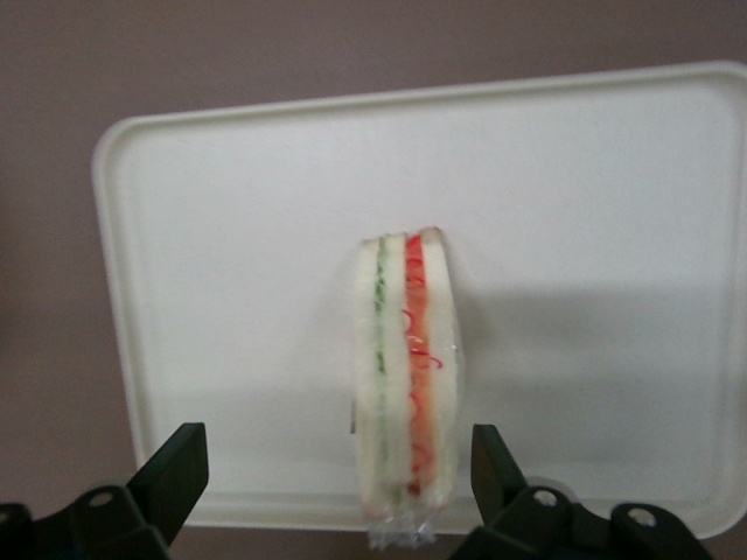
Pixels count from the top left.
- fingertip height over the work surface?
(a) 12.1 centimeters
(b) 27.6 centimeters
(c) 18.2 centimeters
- a
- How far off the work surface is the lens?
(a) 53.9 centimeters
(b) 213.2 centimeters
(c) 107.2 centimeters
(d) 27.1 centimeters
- d
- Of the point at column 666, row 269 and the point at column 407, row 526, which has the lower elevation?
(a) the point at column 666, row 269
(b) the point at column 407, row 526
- a
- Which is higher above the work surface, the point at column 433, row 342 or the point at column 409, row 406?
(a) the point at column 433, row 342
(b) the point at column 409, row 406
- b
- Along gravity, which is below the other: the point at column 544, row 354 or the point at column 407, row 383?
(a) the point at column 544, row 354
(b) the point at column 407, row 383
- a
